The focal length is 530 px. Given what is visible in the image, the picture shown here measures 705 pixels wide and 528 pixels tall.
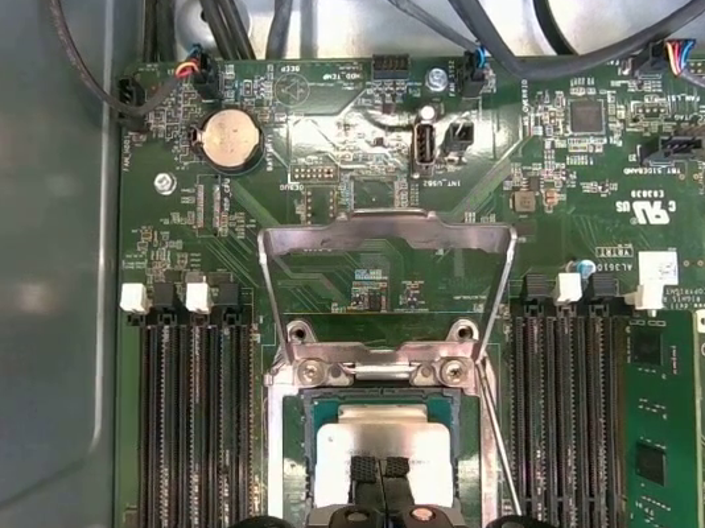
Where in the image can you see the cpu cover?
[387,234]

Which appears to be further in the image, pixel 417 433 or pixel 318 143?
pixel 318 143

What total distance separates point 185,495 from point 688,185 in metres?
0.200

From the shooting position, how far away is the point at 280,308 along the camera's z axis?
0.171m

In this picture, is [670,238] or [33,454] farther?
[670,238]

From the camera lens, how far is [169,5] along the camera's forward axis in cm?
20.4

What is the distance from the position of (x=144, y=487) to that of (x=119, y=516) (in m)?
0.013

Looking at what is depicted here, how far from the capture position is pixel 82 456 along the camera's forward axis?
15.9cm

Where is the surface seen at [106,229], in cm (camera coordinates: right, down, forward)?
(-8.3, -1.2, 17.6)

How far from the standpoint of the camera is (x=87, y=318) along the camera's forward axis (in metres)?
0.165

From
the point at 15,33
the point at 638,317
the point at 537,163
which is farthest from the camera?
the point at 537,163

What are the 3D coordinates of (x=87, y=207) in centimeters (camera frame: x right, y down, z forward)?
(-8.4, -1.8, 16.6)

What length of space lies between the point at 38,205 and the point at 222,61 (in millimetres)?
81

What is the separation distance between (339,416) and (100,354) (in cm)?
8.1

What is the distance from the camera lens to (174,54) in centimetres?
20.3

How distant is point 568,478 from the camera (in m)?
0.169

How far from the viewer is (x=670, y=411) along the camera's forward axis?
0.482 feet

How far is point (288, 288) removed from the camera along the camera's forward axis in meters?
0.178
